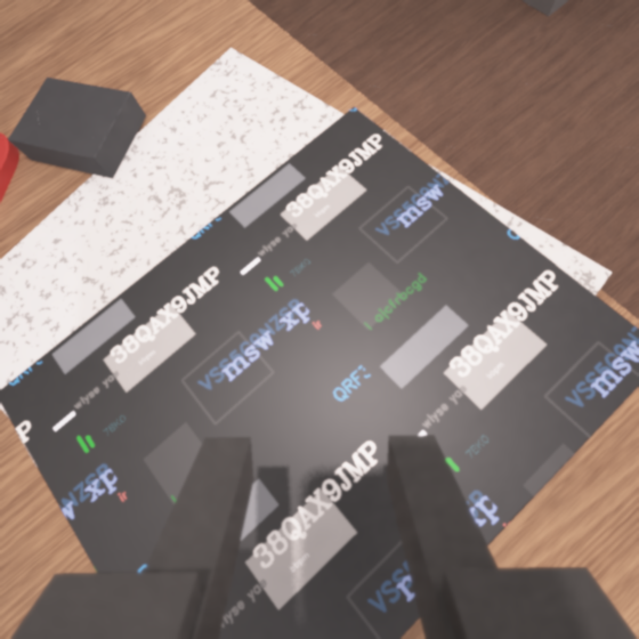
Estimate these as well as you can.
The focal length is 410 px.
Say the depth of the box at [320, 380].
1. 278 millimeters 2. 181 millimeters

2.

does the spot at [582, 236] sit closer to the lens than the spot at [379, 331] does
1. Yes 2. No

2.

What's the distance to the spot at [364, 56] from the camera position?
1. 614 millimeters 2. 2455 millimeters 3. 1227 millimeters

3.

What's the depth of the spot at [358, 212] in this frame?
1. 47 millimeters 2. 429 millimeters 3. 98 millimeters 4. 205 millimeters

4.

